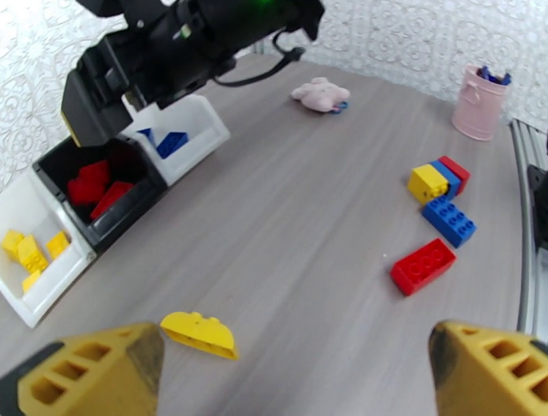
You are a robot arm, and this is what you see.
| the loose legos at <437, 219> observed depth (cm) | 31.2 |
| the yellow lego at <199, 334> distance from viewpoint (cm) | 21.9 |
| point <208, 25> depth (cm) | 15.3 |
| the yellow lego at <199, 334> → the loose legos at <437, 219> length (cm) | 27.5 |
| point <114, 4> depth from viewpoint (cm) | 16.9 |
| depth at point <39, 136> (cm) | 41.0 |
